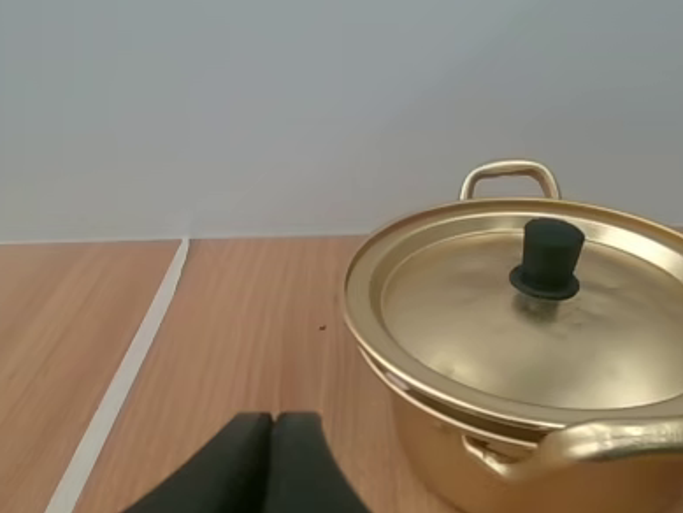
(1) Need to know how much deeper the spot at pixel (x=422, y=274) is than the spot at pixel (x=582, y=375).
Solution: Looks like 6.9 cm.
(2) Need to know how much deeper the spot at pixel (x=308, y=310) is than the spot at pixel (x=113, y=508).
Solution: Looks like 13.1 cm.
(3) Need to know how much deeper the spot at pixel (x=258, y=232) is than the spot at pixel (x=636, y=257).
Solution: Looks like 19.3 cm.
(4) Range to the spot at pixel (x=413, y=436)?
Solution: Around 27.1 cm.
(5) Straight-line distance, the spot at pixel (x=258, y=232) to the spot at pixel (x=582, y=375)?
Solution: Roughly 31.4 cm.
